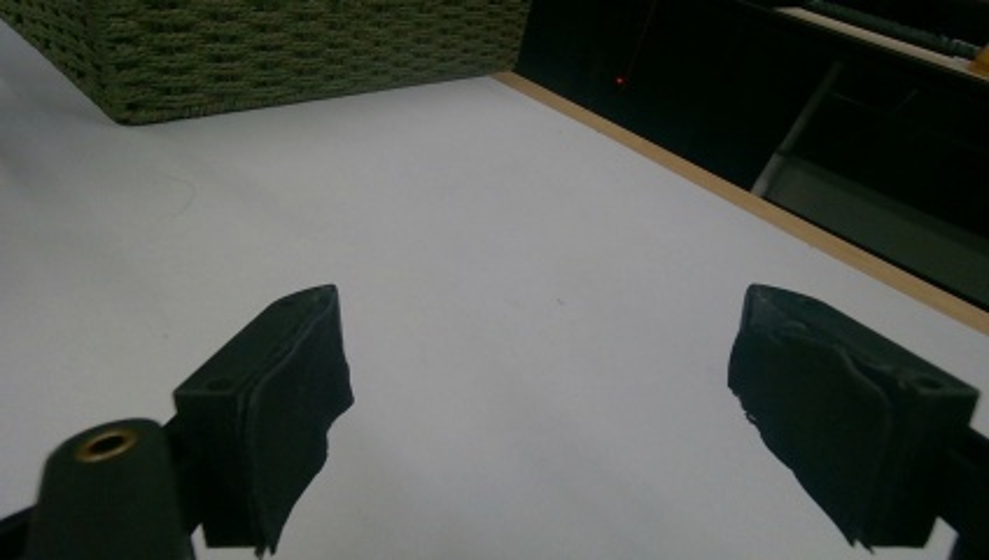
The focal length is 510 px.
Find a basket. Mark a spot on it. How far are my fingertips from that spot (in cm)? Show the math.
Where the fingertips would meet: at (533, 318), depth ≈ 11.2 cm
Basket: at (267, 52), depth ≈ 33.2 cm
Forward = object depth - fingertip depth = 33.2 - 11.2 = 22.0 cm
Right of the fingertips ≈ -15.7 cm
Down from the fingertips ≈ -15.9 cm
Total distance = √(forward² + right² + down²) = √(22.0² + (-15.7)² + (-15.9)²) = 31.4 cm
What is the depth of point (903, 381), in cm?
6.3
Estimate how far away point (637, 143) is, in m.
0.51
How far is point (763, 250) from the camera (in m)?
0.36
